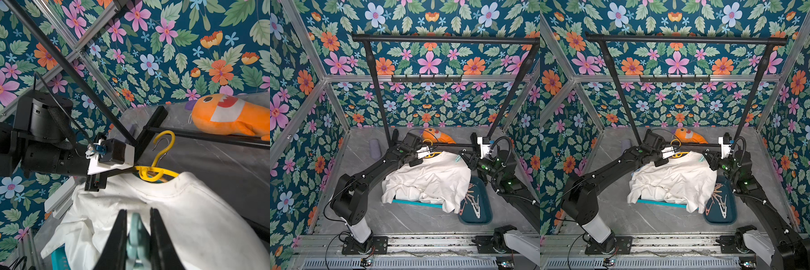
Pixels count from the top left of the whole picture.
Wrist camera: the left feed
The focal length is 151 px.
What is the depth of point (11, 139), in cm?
22.0
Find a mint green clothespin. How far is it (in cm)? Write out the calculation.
Pixel: (136, 233)
Edges: (126, 241), (150, 241)
Apparent size = 150 - 126 = 24 px
Real size ≈ 1.1 cm
Distance from the camera = focal length × real size / apparent size = 151 × 1.1 / 24 = 6.9 cm
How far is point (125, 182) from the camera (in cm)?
28.9
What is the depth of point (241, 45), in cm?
38.9
